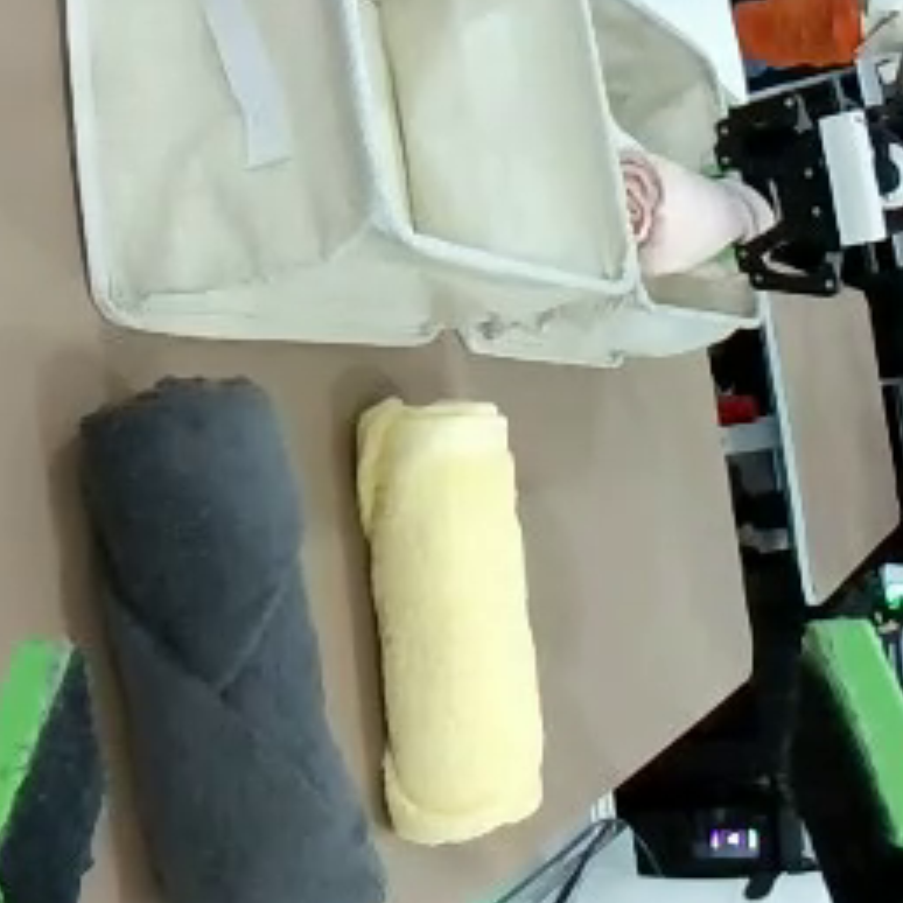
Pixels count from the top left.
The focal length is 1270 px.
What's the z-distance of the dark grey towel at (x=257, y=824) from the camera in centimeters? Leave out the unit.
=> 40.9
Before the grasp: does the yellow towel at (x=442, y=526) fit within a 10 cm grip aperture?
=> yes
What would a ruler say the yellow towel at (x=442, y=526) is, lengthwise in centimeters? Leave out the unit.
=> 20.7
